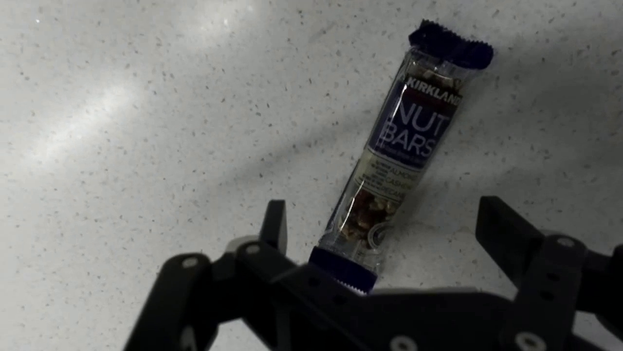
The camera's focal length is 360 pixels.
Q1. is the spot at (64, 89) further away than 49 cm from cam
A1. no

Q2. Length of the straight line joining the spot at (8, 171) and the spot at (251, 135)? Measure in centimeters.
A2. I get 19.1 cm.

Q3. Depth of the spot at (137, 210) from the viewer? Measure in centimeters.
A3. It's 25.7 cm away.

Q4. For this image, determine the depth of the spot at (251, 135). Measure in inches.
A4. Approximately 8.9 in.

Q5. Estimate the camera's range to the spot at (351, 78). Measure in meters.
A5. 0.206 m or so.

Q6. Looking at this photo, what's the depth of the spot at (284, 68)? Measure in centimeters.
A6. Looks like 21.0 cm.

